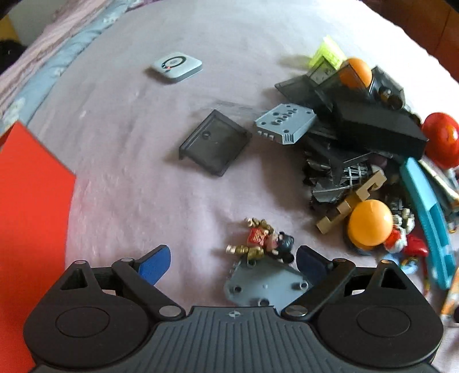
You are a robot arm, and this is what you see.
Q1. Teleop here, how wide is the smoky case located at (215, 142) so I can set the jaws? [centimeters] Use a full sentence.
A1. Side to side, the width of the smoky case located at (215, 142) is about 5.1 cm.

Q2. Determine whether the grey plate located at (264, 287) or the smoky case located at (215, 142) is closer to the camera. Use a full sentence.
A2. Between the grey plate located at (264, 287) and the smoky case located at (215, 142), the one closer to the camera is the grey plate.

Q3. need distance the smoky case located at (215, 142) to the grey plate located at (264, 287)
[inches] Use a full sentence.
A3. Measured in 3D, the distance from the smoky case located at (215, 142) to the grey plate located at (264, 287) is 5.6 in.

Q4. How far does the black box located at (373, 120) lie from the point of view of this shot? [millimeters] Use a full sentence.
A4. The black box located at (373, 120) is at a depth of 149 mm.

